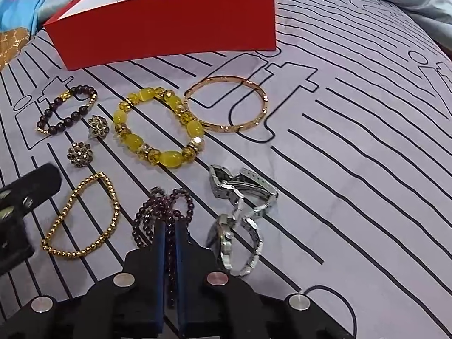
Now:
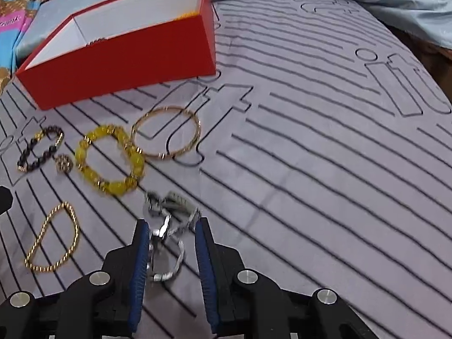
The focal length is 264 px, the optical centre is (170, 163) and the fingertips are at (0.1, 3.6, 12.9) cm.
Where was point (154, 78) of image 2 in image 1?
[207, 45]
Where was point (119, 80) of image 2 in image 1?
[164, 44]
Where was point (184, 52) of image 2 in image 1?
[245, 20]
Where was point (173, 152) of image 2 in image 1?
[237, 125]
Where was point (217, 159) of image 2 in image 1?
[289, 138]
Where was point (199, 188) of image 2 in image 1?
[272, 168]
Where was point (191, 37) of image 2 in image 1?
[256, 4]
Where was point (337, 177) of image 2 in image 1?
[409, 173]
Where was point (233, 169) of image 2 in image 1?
[308, 151]
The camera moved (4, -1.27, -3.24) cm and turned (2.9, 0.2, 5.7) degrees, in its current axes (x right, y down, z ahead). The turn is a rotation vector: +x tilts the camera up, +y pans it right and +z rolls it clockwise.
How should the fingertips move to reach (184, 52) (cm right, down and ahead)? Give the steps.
Match in image 1: (245, 20)
Lens distortion: too large to triangulate
Estimated depth ≈ 23.2 cm
Right of the camera ≈ 1.4 cm
Down from the camera ≈ -10.4 cm
From the fingertips = (right, down, depth) − fingertips = (1.4, -10.4, 23.2) − (0.1, 3.6, 12.9) = (1.3, -14.0, 10.3) cm
Between the fingers? no
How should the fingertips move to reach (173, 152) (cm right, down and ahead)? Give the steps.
Match in image 1: (237, 125)
Lens distortion: small
With the camera's turn undone = (237, 125) rotated by (-2.9, -0.2, -5.7) degrees = (232, 132)
Shift in x = 232 − 173 = 59 px
Pixels from centre = 232 − 170 = 62 px
Depth = (focal length × move right − pixels from centre × move ahead) / shift = (264 × 4 − 62 × (-3.24)) / 59 = (1056 − (-200.88)) / 59 = 1256.88 / 59 = 21.3 cm
Right of the camera = (x − centre x) × depth / focal length = (173 − 170) × 21.3 / 264 = 0.2 cm
Down from the camera = (y − centre y) × depth / focal length = (152 − 163) × 21.3 / 264 = -0.9 cm
From the fingertips = (right, down, depth) − fingertips = (0.2, -0.9, 21.3) − (0.1, 3.6, 12.9) = (0.1, -4.5, 8.4) cm
Between the fingers? no
